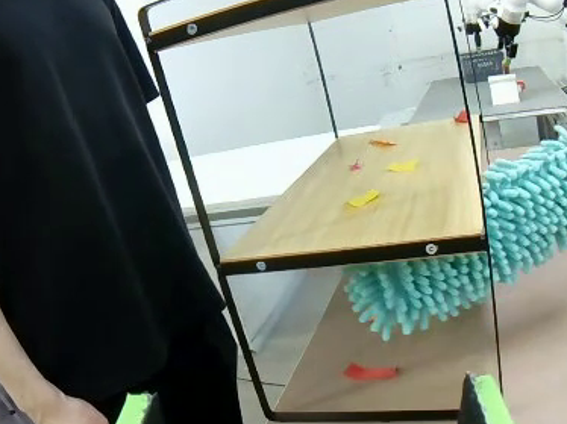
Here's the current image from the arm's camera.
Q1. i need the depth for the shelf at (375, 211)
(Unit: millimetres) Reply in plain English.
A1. The shelf at (375, 211) lies at roughly 439mm from the camera.

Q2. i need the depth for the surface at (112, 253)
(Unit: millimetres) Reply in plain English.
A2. The surface at (112, 253) lies at roughly 597mm from the camera.

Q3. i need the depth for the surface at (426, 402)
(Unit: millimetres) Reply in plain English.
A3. The surface at (426, 402) lies at roughly 438mm from the camera.

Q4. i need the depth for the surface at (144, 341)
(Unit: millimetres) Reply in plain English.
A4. The surface at (144, 341) lies at roughly 629mm from the camera.

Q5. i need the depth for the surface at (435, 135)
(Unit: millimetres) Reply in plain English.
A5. The surface at (435, 135) lies at roughly 639mm from the camera.

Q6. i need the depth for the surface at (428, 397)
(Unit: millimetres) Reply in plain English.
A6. The surface at (428, 397) lies at roughly 442mm from the camera.

